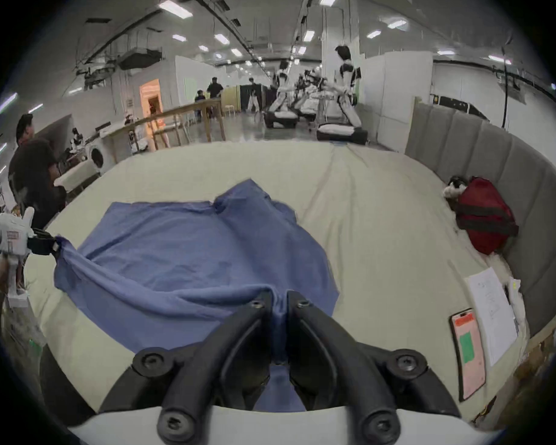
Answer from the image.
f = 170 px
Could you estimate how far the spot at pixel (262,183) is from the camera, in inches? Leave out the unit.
18.7
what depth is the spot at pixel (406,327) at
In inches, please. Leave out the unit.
6.6
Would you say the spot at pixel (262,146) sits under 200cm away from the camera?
yes
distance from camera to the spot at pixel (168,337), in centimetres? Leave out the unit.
14.0
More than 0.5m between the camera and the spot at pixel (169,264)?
no
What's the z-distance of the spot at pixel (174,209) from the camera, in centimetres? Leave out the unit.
37.3
